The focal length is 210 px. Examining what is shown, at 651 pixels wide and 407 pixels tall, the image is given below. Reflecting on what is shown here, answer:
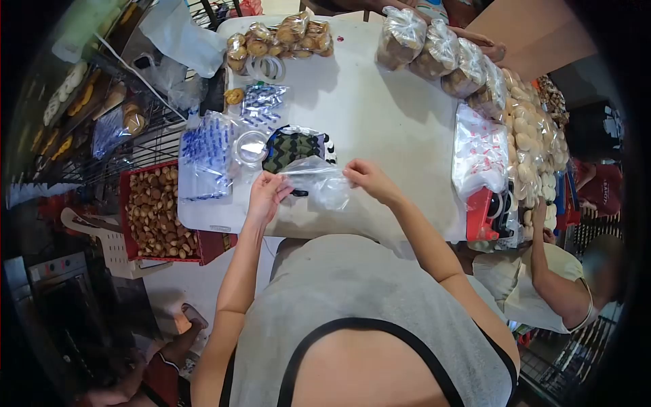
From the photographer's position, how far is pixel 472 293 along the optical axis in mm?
256

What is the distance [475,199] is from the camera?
0.492 meters

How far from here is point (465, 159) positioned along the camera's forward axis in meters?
0.526

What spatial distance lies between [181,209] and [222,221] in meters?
0.134

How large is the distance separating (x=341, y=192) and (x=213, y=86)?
1.564 ft

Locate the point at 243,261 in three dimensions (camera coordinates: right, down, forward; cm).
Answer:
(-14.2, 10.4, 36.4)

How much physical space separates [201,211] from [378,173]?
44.9 cm

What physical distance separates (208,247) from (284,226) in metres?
0.471

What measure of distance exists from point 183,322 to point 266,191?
156.2 cm

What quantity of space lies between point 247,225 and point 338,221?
22.0 cm

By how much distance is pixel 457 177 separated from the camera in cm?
52.1

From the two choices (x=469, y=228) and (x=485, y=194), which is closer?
(x=485, y=194)

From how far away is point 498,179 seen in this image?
16.21 inches

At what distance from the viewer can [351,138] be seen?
53.5cm

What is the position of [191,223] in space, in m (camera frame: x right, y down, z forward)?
(-0.351, 0.045, 0.494)

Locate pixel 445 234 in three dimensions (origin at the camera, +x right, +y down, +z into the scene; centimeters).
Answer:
(38.4, 8.3, 54.7)

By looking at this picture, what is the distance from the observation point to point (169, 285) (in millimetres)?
1196

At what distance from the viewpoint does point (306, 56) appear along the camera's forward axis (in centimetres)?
49.9

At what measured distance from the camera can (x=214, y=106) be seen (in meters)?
0.478
